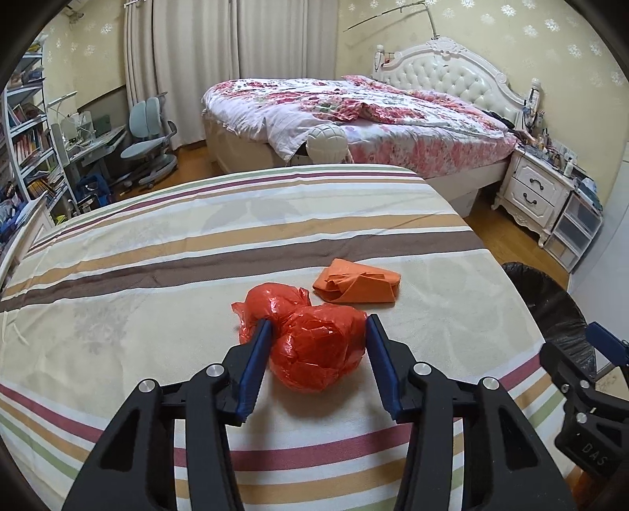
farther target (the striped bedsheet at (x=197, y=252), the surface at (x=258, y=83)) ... surface at (x=258, y=83)
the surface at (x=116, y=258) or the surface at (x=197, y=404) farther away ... surface at (x=116, y=258)
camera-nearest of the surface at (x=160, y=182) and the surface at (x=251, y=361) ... surface at (x=251, y=361)
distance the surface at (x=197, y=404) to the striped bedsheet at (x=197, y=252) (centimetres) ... 17
